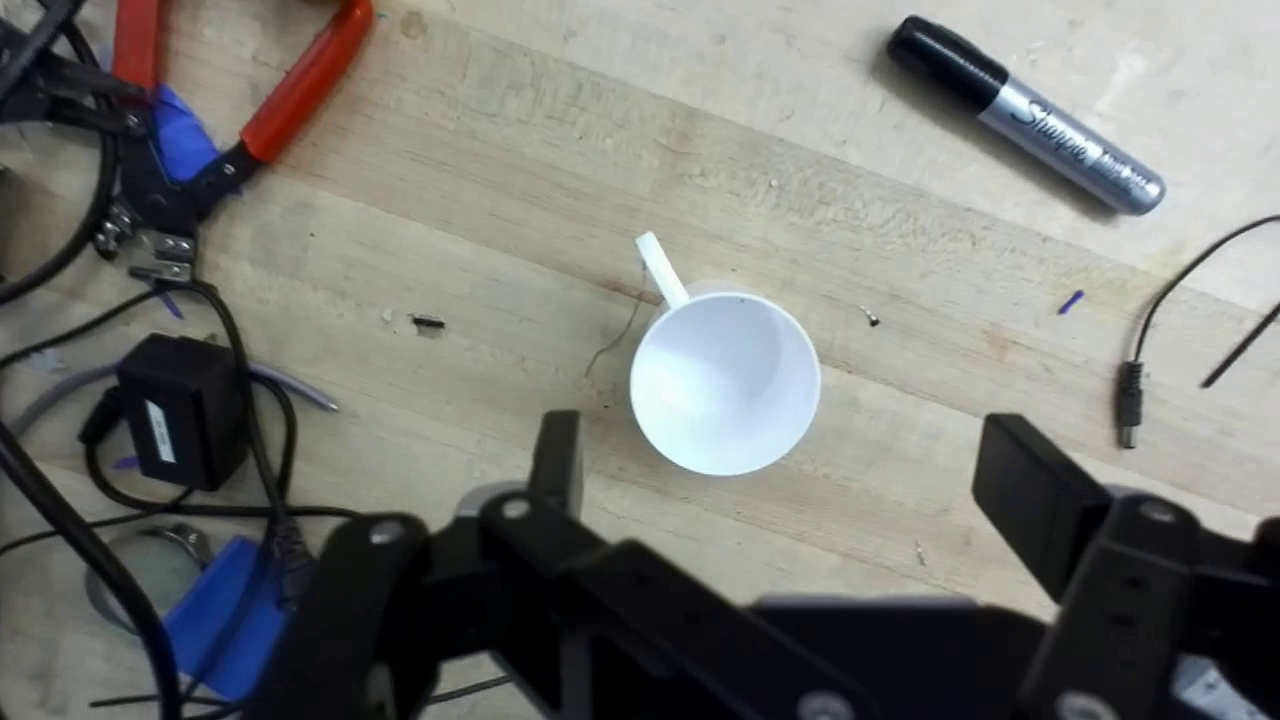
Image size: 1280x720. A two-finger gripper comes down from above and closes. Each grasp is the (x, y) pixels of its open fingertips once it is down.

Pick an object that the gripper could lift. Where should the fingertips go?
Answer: [[612, 343], [826, 350]]

